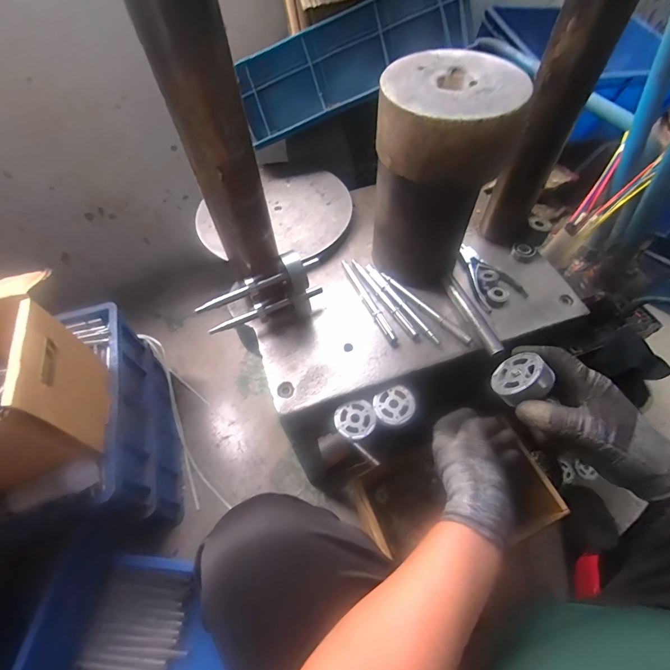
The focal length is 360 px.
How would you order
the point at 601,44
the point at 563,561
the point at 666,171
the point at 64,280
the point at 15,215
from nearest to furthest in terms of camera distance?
1. the point at 601,44
2. the point at 666,171
3. the point at 563,561
4. the point at 15,215
5. the point at 64,280

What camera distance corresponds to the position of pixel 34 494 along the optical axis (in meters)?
0.506

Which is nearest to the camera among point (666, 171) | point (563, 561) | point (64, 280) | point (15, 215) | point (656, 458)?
point (656, 458)

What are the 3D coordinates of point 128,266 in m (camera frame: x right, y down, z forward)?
(-0.603, -0.200, 1.054)

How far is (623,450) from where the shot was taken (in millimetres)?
302

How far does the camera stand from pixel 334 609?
320 millimetres

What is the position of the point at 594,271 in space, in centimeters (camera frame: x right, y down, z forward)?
(45.5, -11.1, 63.5)

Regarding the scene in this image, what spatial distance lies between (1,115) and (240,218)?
0.730 m

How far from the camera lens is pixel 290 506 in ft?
1.204

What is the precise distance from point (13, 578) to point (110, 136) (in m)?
0.916

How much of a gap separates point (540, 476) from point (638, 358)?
0.888 ft

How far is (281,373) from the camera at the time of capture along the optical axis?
474 mm

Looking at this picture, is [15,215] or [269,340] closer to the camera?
[269,340]

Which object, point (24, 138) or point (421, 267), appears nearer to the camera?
point (421, 267)

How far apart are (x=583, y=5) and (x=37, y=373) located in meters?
0.736

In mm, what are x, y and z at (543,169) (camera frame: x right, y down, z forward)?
(285, -227, 494)

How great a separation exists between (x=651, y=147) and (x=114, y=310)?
3.136 feet

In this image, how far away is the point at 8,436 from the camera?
0.441 m

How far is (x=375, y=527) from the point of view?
587 mm

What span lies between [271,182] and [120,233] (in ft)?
1.894

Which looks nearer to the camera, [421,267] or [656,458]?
[656,458]

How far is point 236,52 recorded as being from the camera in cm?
76.5

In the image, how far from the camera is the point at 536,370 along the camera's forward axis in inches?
13.30
